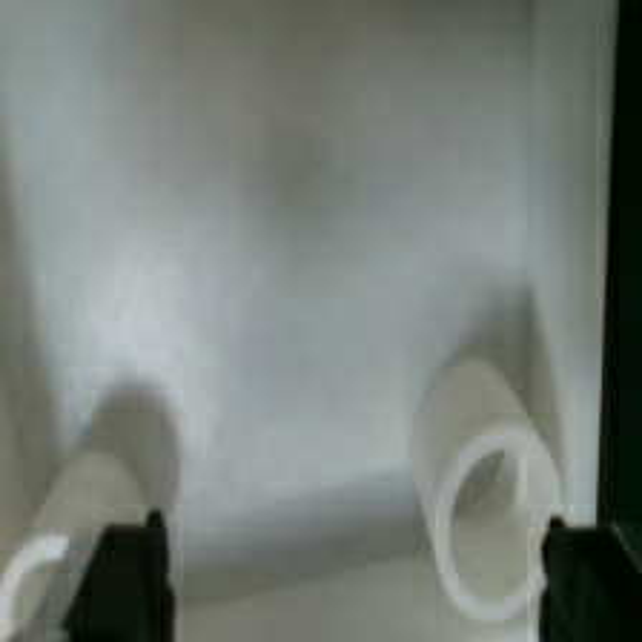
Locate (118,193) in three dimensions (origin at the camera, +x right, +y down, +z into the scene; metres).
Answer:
(-0.056, -0.019, 0.123)

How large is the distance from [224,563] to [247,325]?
0.151ft

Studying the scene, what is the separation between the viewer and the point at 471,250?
0.131 metres

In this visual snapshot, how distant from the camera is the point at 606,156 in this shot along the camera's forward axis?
0.128 meters

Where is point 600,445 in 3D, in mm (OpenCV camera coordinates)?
(86, 23, 143)

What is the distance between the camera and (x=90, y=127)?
0.394 ft

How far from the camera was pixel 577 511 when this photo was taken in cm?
14.5

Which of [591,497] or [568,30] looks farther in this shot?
[591,497]

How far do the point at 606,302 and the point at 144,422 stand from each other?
13.9 centimetres

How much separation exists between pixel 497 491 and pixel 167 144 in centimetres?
11.1

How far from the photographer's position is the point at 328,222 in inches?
5.01

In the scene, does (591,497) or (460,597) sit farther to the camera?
(591,497)

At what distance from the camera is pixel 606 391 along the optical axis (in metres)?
0.140

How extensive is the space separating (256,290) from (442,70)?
6.2 cm

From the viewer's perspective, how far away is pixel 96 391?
13.4cm

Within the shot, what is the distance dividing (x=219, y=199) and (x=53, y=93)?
0.045 m

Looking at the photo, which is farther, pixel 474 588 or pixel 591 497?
pixel 591 497

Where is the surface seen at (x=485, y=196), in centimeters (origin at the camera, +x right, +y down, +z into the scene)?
(4.5, -1.9, 12.8)

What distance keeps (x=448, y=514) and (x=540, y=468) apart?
0.028 m

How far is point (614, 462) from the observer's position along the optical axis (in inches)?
5.68

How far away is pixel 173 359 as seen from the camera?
0.133m
